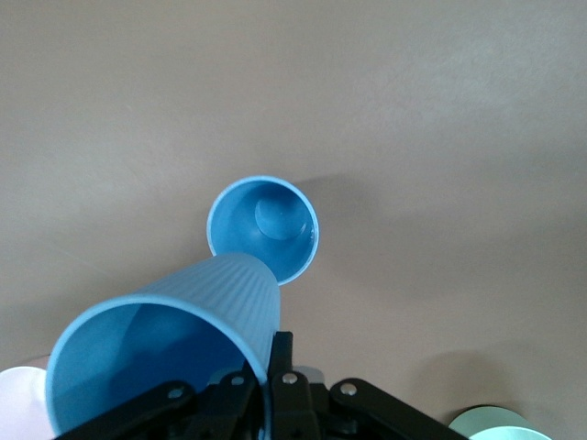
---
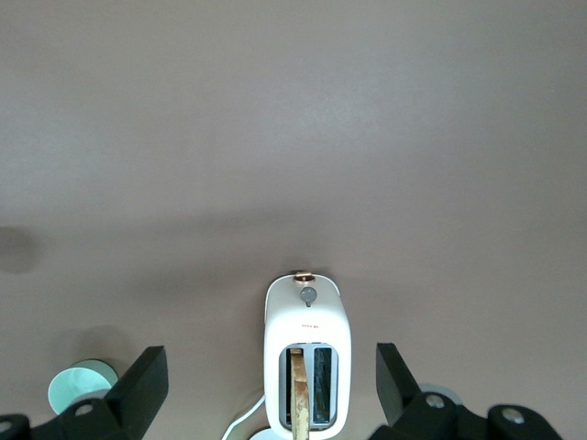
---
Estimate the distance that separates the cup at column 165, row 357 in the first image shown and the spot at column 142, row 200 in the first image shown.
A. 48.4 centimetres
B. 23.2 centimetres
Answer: B. 23.2 centimetres
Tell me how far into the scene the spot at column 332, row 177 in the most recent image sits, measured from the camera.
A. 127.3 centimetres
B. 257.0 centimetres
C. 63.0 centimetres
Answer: C. 63.0 centimetres
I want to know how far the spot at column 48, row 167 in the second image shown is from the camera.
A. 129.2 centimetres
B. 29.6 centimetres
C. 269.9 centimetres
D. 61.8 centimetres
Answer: D. 61.8 centimetres
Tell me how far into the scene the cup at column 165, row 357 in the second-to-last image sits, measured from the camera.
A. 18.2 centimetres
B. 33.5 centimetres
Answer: A. 18.2 centimetres
